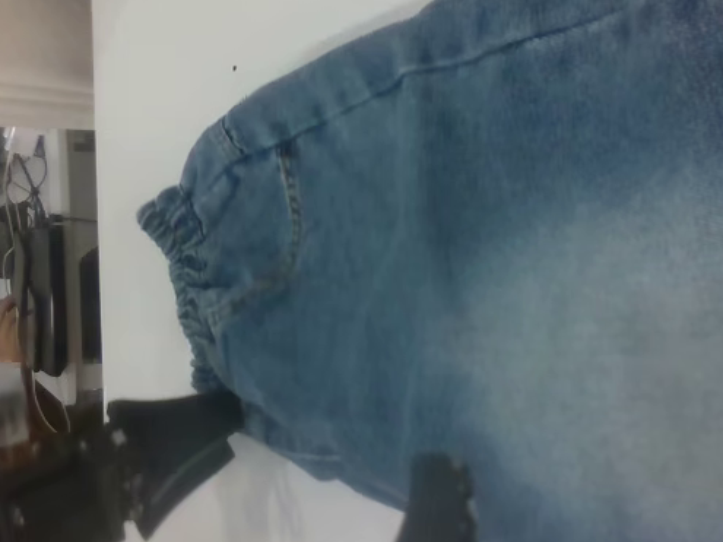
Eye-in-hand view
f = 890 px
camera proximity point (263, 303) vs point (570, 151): point (570, 151)
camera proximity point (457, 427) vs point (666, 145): point (666, 145)
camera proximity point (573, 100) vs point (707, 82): point (707, 82)
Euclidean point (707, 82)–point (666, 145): 0.8 inches
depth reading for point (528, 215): 11.2 inches
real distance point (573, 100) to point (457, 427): 4.7 inches
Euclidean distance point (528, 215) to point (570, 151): 1.1 inches
